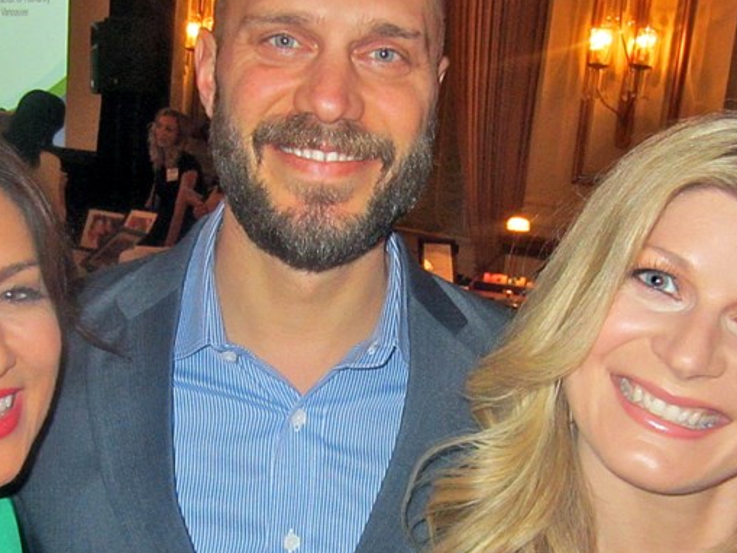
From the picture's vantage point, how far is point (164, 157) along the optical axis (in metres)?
5.86

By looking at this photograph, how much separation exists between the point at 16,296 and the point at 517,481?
81cm

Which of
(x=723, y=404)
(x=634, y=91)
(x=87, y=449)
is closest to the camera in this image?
(x=723, y=404)

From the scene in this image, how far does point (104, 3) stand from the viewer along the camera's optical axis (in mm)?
7140

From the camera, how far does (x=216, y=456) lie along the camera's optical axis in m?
1.50

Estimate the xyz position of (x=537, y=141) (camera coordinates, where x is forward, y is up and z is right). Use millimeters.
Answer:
(6900, 1010, 1264)

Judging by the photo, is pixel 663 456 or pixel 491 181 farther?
pixel 491 181

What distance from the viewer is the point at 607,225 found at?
135cm

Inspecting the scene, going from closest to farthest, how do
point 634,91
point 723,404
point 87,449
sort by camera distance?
point 723,404 < point 87,449 < point 634,91

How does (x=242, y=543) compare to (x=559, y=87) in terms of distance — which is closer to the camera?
(x=242, y=543)

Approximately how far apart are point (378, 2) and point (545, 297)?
1.99ft

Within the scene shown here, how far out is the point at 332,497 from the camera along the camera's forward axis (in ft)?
4.85

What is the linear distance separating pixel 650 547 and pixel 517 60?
597cm

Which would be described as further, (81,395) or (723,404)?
(81,395)

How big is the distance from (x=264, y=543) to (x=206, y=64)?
95 cm

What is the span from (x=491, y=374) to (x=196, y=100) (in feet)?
23.5

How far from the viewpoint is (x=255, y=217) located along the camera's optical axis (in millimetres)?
1603

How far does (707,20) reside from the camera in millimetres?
5883

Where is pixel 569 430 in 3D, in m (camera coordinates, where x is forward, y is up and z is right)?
(1.45, -0.25, 0.32)

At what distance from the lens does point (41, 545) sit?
4.76 feet

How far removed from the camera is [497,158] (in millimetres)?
7095

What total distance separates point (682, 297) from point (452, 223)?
21.0 ft

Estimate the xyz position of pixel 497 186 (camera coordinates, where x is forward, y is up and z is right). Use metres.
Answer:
(7.13, 0.70, 1.00)
